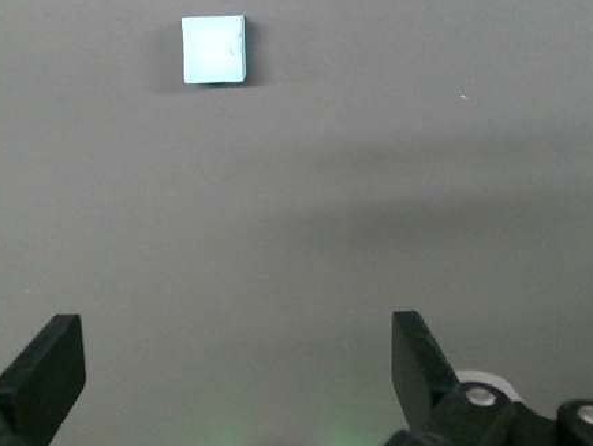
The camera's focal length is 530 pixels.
Q: How far sideways must you move the gripper to be aligned with the light blue block?
A: Should be 50mm to the left.
Q: In the camera on the hand, the light blue block is how much up or down from the gripper center line?
A: Just 137mm up.
Q: How far does the arm still need to advance before the fingertips are even with the light blue block?
A: The light blue block is 366mm ahead.
